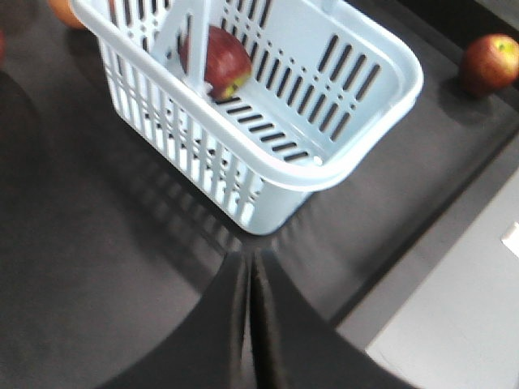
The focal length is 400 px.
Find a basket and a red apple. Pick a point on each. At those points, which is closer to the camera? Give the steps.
Basket: pixel (334, 81), depth ≈ 41.4 cm
Red apple: pixel (489, 65), depth ≈ 51.5 cm
Comparison: 41.4 < 51.5
Answer: basket
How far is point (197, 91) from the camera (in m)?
0.279
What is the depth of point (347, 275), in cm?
39.0
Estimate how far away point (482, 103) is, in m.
0.565
